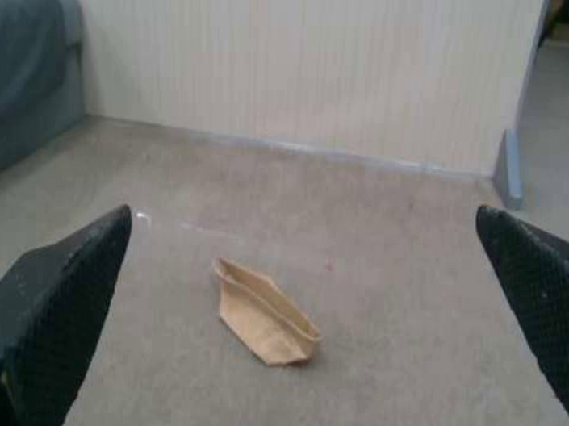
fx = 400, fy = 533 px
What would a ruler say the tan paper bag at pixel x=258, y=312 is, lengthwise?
8.1 inches

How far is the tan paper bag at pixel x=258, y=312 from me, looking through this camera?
23.4 inches

